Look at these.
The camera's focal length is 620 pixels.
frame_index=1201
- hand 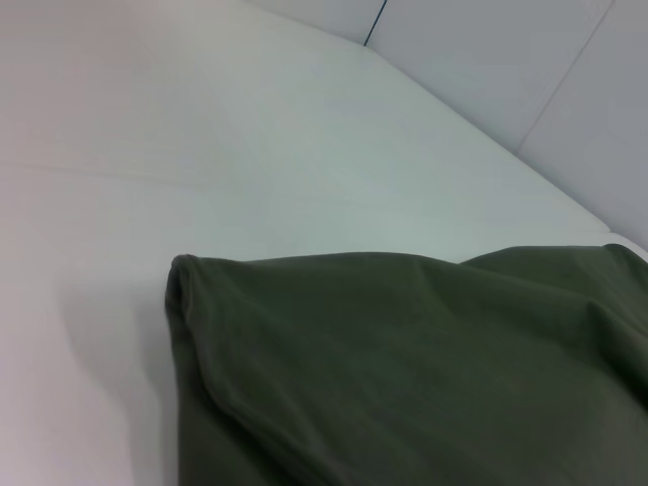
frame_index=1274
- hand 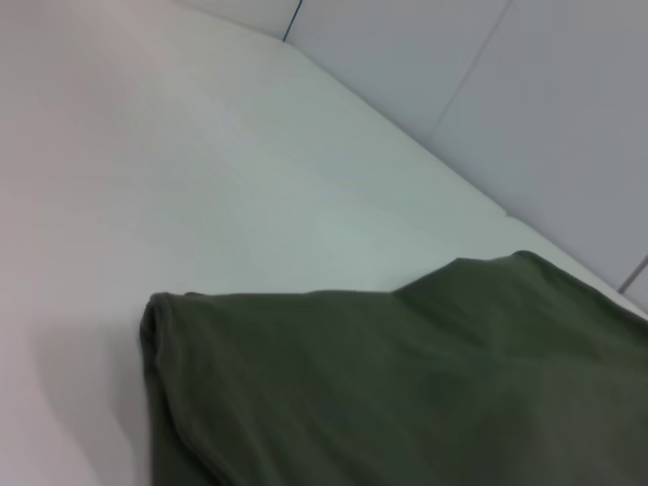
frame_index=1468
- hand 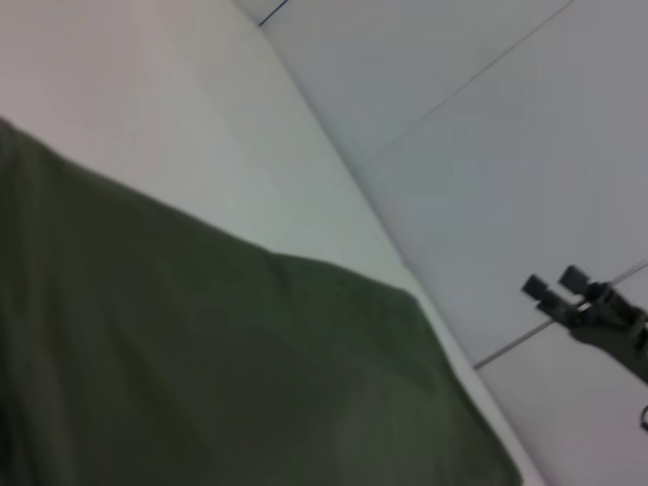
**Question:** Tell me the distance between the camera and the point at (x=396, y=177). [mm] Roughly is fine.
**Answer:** approx. 1030 mm

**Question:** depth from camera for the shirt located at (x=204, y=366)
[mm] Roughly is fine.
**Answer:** approx. 325 mm

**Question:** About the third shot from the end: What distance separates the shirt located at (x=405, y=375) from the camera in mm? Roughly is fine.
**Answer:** approx. 320 mm

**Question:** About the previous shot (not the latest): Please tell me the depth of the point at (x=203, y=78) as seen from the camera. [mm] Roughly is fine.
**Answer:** approx. 750 mm

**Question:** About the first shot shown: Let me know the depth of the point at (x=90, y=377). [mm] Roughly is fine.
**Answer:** approx. 237 mm

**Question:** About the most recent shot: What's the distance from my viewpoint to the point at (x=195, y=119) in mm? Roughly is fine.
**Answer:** approx. 572 mm

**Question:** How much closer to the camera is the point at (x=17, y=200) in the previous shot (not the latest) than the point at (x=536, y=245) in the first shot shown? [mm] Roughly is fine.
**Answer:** 266 mm

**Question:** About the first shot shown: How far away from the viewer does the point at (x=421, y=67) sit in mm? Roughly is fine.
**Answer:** approx. 1101 mm

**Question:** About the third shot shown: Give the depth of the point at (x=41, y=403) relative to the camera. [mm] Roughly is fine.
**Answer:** approx. 226 mm

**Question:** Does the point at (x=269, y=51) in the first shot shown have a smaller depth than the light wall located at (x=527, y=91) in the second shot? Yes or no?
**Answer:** yes

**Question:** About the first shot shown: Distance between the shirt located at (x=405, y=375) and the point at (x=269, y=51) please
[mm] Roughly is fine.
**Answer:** approx. 592 mm

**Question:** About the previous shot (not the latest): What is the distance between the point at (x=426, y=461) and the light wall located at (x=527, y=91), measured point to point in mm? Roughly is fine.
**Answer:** approx. 753 mm

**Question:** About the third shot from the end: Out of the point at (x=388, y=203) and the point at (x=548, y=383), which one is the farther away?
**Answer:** the point at (x=388, y=203)

